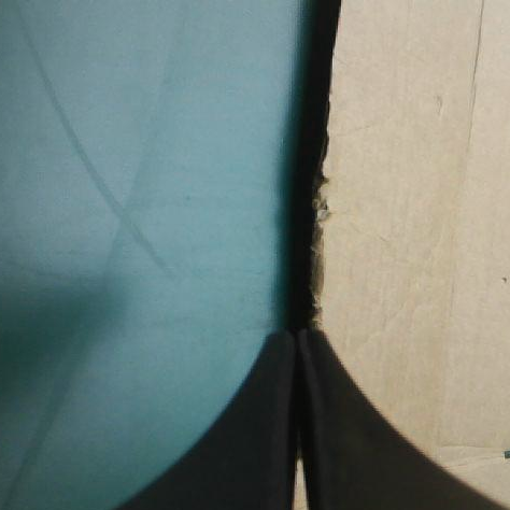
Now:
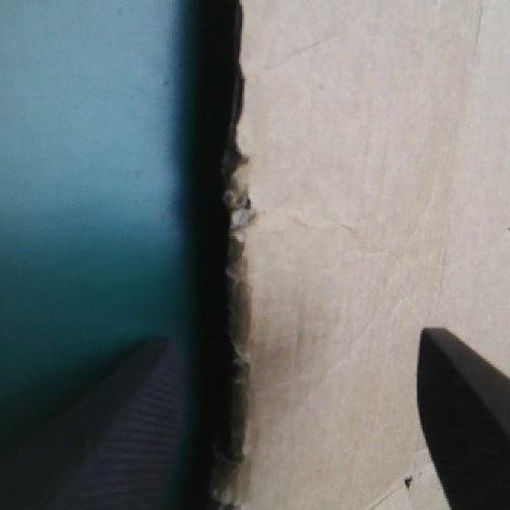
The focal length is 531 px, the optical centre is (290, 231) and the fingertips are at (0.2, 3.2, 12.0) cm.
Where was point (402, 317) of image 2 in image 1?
[421, 318]
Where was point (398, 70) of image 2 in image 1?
[415, 150]
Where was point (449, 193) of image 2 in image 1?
[453, 239]
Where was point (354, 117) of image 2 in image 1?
[388, 172]
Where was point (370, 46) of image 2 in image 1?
[398, 133]
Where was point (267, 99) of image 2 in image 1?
[339, 151]
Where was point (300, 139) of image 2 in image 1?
[356, 177]
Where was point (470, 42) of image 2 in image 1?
[464, 142]
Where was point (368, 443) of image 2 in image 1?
[399, 411]
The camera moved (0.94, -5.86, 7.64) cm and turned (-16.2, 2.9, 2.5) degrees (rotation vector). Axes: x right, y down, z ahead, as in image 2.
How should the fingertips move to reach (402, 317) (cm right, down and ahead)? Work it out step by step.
Match in image 1: (421, 318)
Lens distortion: small
Without the rotation = (421, 318) rotated by (16.2, -2.9, -2.5) degrees = (392, 162)
Shift in y = 162 − 317 = -155 px
Pixels from centre = 162 − 231 = -69 px
Depth = (focal length × move down − pixels from centre × move ahead) / shift = (531 × (-5.86) − (-69) × 7.64) / (-155) = (-3111.66 − (-527.16)) / (-155) = -2584.5 / (-155) = 16.7 cm
Right of the camera = (x − centre x) × depth / focal length = (402 − 290) × 16.7 / 531 = 3.5 cm
Down from the camera = (y − centre y) × depth / focal length = (317 − 231) × 16.7 / 531 = 2.7 cm
Offset = (right, down, depth) − fingertips = (3.5, 2.7, 16.7) − (0.2, 3.2, 12.0) = (3.3, -0.5, 4.7) cm
Would the fingertips close on that exact spot? no
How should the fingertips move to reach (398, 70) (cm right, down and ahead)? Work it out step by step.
Match in image 1: (415, 150)
Lens distortion: small
Without the rotation = (415, 150) rotated by (16.2, -2.9, -2.5) degrees = (389, -19)
Shift in y = -19 − 70 = -89 px
Pixels from centre = -19 − 231 = -250 px
Depth = (focal length × move down − pixels from centre × move ahead) / shift = (531 × (-5.86) − (-250) × 7.64) / (-89) = (-3111.66 − (-1910)) / (-89) = -1201.66 / (-89) = 13.5 cm
Right of the camera = (x − centre x) × depth / focal length = (398 − 290) × 13.5 / 531 = 2.7 cm
Down from the camera = (y − centre y) × depth / focal length = (70 − 231) × 13.5 / 531 = -4.1 cm
Offset = (right, down, depth) − fingertips = (2.7, -4.1, 13.5) − (0.2, 3.2, 12.0) = (2.5, -7.3, 1.5) cm
Would the fingertips close on that exact spot? no
